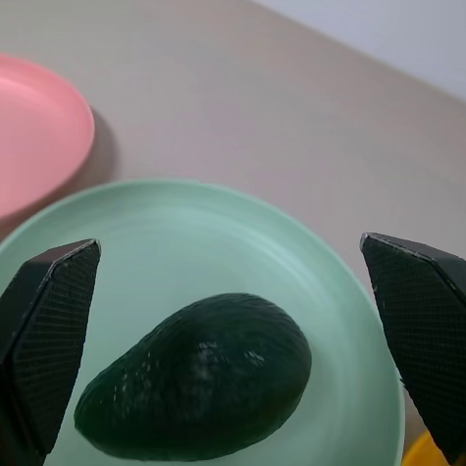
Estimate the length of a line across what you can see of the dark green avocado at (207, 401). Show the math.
Actual size ≈ 5.1 cm
Endpoints: (150, 332), (246, 448)
Apparent size = √((246 − 150)² + (448 − 332)²) = 151 px
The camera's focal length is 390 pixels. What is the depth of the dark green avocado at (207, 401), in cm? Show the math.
Distance = focal length × actual size / apparent size = 390 × 5.1 / 151 = 13.2 cm
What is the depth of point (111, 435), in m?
0.118
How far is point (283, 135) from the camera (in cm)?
34.4
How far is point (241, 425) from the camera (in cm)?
12.3
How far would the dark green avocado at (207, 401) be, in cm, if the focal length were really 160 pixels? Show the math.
Distance = focal length × actual size / apparent size = 160 × 5.1 / 151 = 5.4 cm
